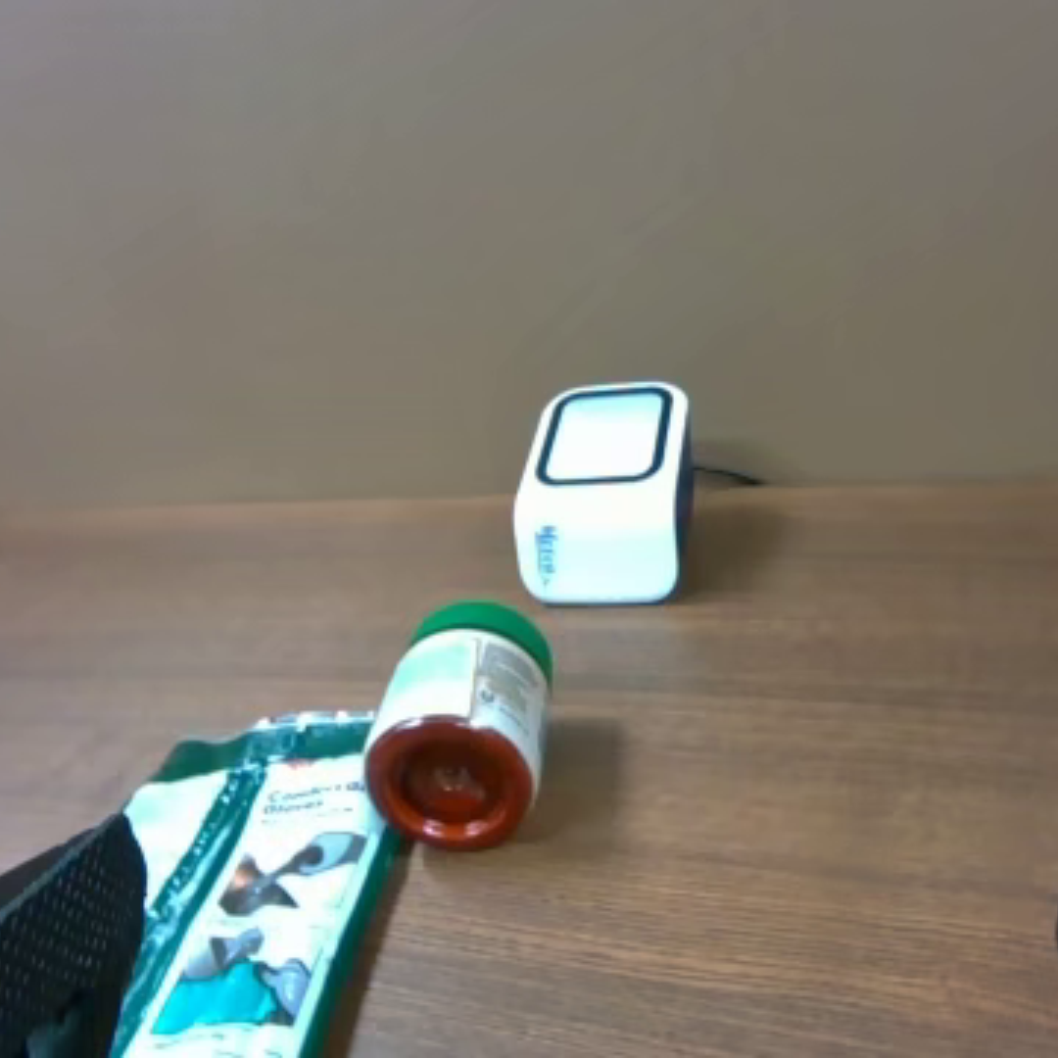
<question>The bottle at (456,733): how wide?
A) 3.2 centimeters B) 1.7 centimeters C) 0.9 centimeters D) 6.1 centimeters</question>
<answer>D</answer>
<question>What length does the bottle at (456,733) have?
A) 6.6 centimeters B) 9.8 centimeters</question>
<answer>B</answer>
<question>what is distance of the bottle at (456,733) to the camera
A) 23.2 centimeters B) 33.6 centimeters C) 48.6 centimeters D) 16.0 centimeters</question>
<answer>B</answer>
